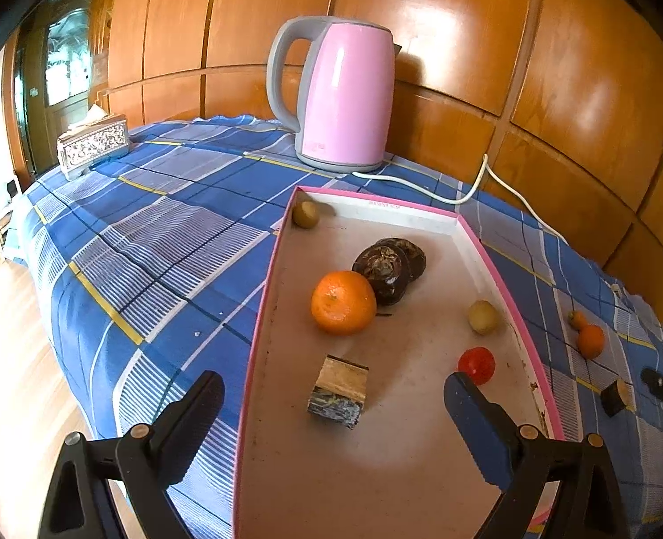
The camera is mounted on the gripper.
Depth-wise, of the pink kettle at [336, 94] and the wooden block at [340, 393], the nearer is the wooden block.
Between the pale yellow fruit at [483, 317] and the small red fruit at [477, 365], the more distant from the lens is the pale yellow fruit.
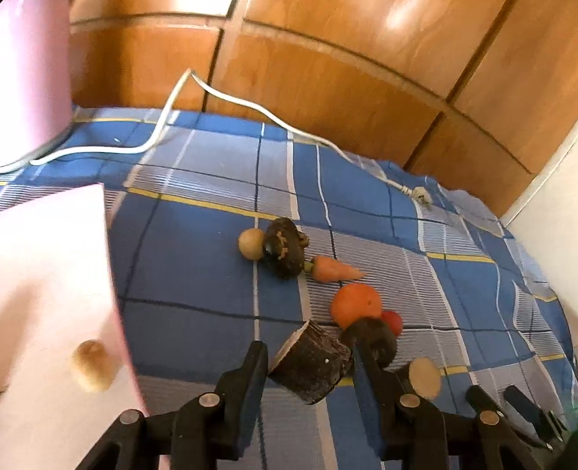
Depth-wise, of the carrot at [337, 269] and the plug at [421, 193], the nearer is the carrot.
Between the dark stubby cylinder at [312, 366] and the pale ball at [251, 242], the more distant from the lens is the pale ball.
